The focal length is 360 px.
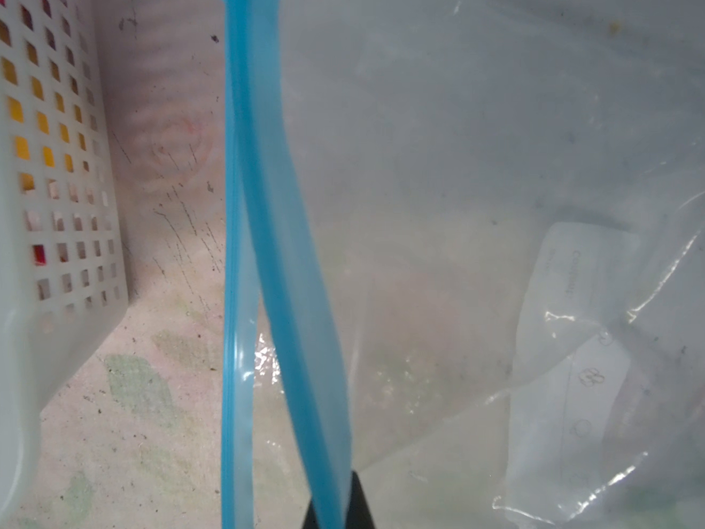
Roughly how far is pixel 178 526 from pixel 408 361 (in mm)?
169

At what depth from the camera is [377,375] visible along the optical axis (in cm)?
19.2

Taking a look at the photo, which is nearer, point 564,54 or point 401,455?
point 564,54

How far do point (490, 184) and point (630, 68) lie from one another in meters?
0.075

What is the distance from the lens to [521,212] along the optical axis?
182 mm

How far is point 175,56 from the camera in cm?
17.9

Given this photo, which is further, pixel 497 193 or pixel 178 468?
pixel 178 468

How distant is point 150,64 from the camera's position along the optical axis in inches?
7.08

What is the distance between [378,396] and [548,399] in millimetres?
87

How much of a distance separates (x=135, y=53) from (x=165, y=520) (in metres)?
0.244

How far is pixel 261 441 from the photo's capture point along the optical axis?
0.653ft

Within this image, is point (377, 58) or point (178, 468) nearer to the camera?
point (377, 58)

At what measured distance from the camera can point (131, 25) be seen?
0.584 ft

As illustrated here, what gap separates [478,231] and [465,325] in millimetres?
45

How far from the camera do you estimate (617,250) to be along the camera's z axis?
18.2 cm

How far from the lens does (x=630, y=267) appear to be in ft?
0.599

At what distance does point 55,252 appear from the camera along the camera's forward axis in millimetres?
124

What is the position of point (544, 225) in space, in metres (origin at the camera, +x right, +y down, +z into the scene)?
(0.092, -0.017, 0.182)

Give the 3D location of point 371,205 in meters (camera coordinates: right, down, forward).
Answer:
(0.009, -0.027, 0.184)

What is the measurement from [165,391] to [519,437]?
195 mm

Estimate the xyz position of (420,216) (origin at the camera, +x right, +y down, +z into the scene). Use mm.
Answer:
(33, -22, 184)
